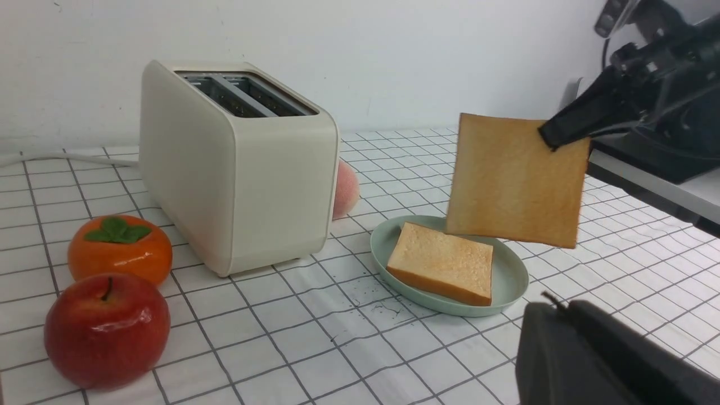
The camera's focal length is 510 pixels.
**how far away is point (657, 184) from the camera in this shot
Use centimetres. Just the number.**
117.5

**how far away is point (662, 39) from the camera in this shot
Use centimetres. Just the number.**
43.2

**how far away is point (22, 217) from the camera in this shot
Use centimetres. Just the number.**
53.7

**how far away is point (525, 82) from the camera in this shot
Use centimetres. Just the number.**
124.4

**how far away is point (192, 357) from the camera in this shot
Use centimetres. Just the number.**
40.8

